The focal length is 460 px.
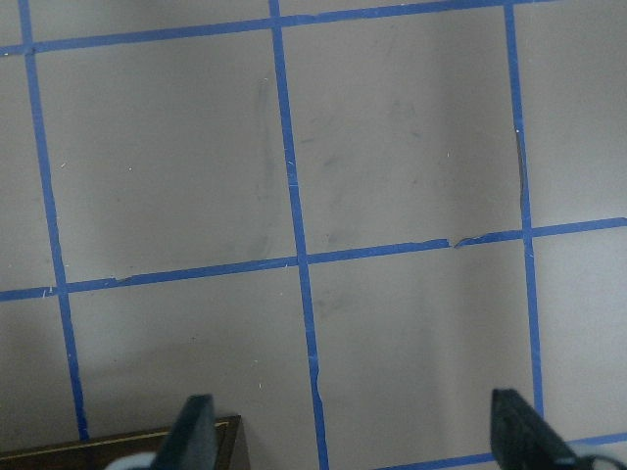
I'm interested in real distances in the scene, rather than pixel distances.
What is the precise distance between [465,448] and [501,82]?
39.1 centimetres

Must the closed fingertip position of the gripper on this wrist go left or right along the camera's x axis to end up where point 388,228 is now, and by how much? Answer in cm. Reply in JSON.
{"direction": "right", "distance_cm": 6.4}

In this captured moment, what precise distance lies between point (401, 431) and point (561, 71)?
41.3cm

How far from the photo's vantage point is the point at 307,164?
462 mm

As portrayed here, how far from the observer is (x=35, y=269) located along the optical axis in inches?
17.98

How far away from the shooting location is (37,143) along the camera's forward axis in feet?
1.467

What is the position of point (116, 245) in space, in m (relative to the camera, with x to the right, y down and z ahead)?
(-0.200, 0.009, 0.459)

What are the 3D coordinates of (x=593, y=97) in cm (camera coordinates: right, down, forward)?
(28.9, -14.5, 47.1)

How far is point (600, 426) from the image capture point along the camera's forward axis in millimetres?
500

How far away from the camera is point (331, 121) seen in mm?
460

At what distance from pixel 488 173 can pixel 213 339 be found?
333 millimetres

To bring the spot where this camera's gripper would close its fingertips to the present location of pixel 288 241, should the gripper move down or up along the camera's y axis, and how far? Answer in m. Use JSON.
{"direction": "up", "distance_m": 0.053}

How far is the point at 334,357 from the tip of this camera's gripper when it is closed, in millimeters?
327

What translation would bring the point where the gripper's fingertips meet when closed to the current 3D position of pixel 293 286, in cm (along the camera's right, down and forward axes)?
(-3.4, -0.6, 31.1)

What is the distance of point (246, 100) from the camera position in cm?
45.4

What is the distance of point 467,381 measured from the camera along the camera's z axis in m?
0.489

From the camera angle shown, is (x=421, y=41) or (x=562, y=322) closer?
(x=421, y=41)

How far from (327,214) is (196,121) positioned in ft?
0.528

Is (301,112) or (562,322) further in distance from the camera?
(562,322)

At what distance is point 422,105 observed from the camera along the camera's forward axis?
18.24 inches

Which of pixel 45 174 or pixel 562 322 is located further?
pixel 562 322

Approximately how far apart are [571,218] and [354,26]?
30.2 cm

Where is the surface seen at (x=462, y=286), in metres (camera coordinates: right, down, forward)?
(0.156, 0.053, 0.480)

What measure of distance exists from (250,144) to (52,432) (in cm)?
36.2

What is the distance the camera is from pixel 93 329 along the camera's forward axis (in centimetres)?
46.4
